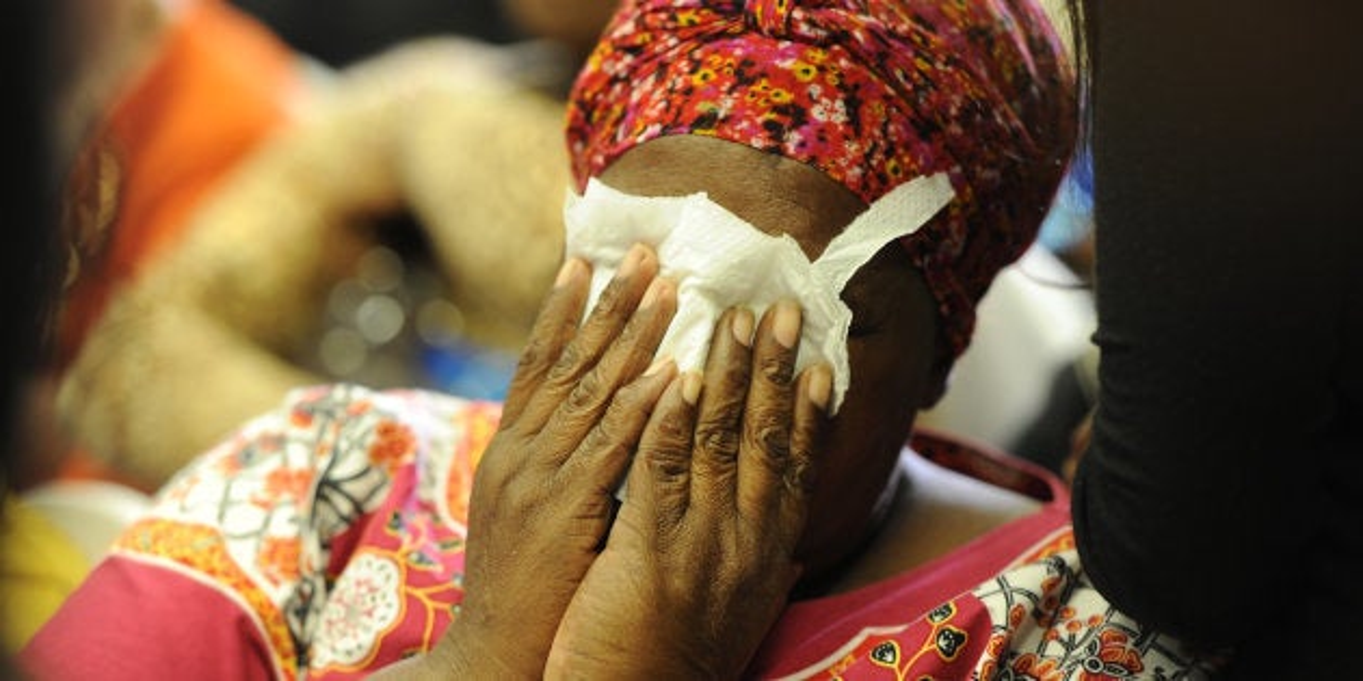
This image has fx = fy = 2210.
(1) Guess how far the white tissue at (x=745, y=264) is from the lens. In centimetres, please. Digits only.
Solution: 87.8
